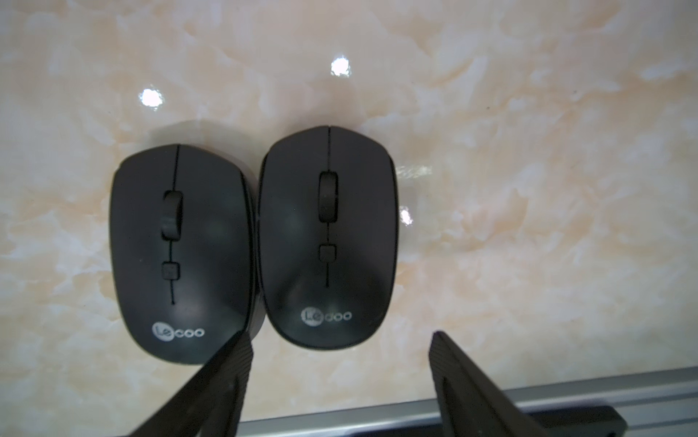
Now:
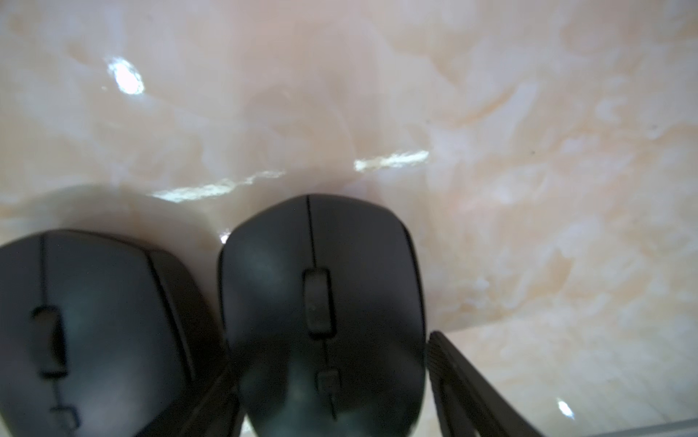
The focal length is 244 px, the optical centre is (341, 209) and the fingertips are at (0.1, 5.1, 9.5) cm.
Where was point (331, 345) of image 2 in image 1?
[332, 227]
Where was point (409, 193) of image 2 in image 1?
[400, 135]
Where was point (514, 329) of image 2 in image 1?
[486, 261]
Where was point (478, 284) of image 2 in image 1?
[454, 216]
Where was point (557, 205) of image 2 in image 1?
[510, 151]
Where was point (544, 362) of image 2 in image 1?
[514, 296]
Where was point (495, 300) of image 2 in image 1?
[469, 232]
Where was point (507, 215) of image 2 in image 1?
[473, 157]
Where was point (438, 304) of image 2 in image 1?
[423, 233]
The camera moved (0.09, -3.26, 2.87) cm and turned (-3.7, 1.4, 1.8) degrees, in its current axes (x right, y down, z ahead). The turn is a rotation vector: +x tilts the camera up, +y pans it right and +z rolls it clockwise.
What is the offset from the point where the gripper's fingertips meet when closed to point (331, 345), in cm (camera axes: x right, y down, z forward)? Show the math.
Match in image 1: (332, 227)
Lens distortion: small
Without the rotation = (332, 227) rotated by (3.7, -1.4, -1.8) degrees = (326, 212)
Parallax in y = 212 - 345 = -133 px
Pixels from centre = 212 - 209 = 3 px
Depth = (focal length * move down - pixels from centre * move ahead) / parallax = (244 * (-3.26) - 3 * 2.87) / (-133) = (-795.44 - 8.61) / (-133) = -804.05 / (-133) = 6.0 cm
Right of the camera: about -0.3 cm
Down from the camera: about 3.1 cm
Offset = (right, down, depth) - fingertips = (-0.3, 3.1, 6.0) - (0.1, 5.1, 9.5) = (-0.4, -2.0, -3.5) cm
Between the fingers? no
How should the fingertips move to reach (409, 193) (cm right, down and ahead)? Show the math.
Match in image 1: (400, 135)
Lens distortion: small, but non-square pixels can throw off triangulation
Depth by eye: about 7.5 cm
Right of the camera = (x - centre x) * depth / focal length = (409 - 341) * 7.5 / 244 = 2.1 cm
Down from the camera = (y - centre y) * depth / focal length = (193 - 209) * 7.5 / 244 = -0.5 cm
Offset = (right, down, depth) - fingertips = (2.1, -0.5, 7.5) - (0.1, 5.1, 9.5) = (2.0, -5.6, -2.0) cm
Between the fingers? no
